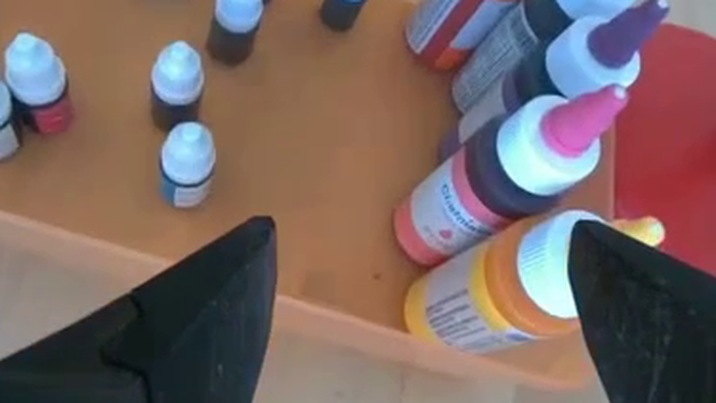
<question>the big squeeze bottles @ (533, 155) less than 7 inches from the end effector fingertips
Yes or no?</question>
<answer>yes</answer>
